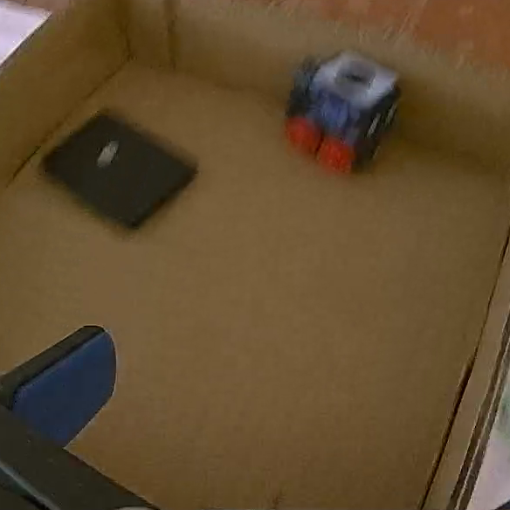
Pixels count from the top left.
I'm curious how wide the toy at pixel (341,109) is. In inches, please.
About 1.9 inches
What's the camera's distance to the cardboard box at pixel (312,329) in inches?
About 10.5 inches
